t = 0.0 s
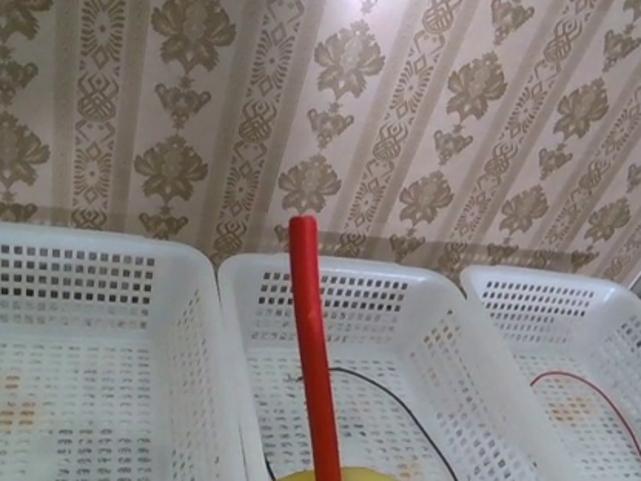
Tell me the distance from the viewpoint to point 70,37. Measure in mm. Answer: 485 mm.
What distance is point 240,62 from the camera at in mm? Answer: 534 mm.
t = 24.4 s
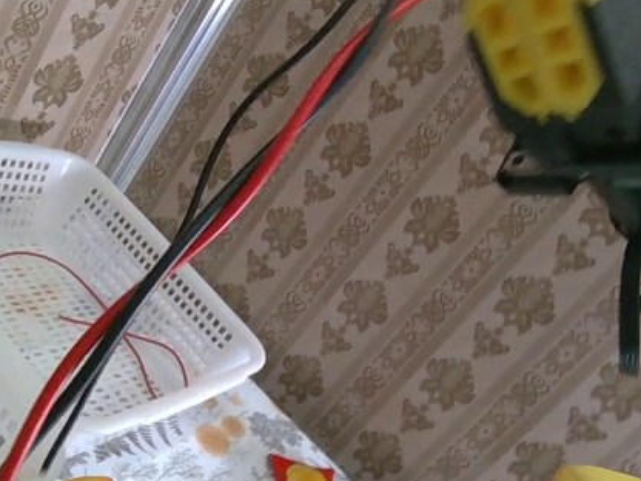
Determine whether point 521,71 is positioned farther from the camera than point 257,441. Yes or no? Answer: No.
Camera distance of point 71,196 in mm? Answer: 701 mm.
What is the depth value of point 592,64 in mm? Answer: 174 mm.
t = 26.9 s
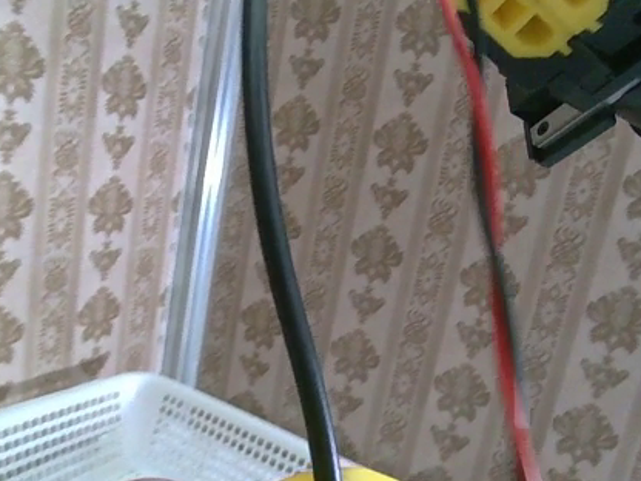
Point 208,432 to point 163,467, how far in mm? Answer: 76 mm.
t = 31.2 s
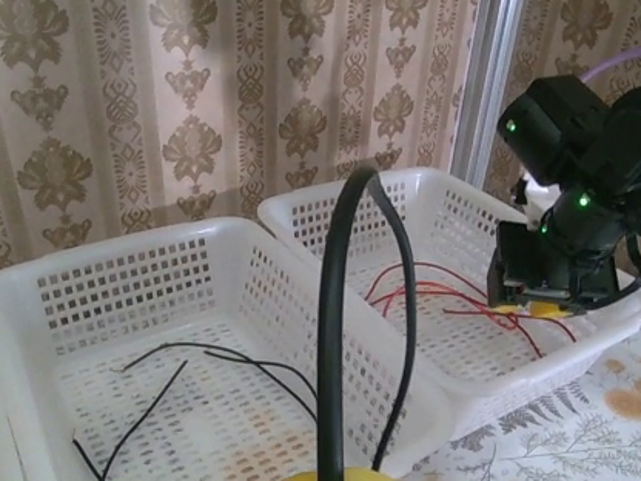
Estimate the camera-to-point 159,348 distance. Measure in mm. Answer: 589 mm.
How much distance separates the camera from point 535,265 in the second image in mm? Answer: 669 mm.
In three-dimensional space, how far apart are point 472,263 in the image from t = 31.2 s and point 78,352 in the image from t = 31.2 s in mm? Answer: 452 mm.
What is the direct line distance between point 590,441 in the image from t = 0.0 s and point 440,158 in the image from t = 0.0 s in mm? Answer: 363 mm.
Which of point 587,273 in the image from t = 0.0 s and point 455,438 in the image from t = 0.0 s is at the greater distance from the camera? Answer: Point 587,273 in the image from t = 0.0 s.
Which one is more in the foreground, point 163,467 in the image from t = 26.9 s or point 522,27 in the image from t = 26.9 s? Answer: Point 522,27 in the image from t = 26.9 s.
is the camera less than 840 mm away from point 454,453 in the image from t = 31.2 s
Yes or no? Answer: Yes.
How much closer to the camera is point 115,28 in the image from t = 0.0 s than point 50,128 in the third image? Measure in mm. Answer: 119 mm.
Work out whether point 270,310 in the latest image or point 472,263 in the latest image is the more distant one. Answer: Point 472,263 in the latest image.
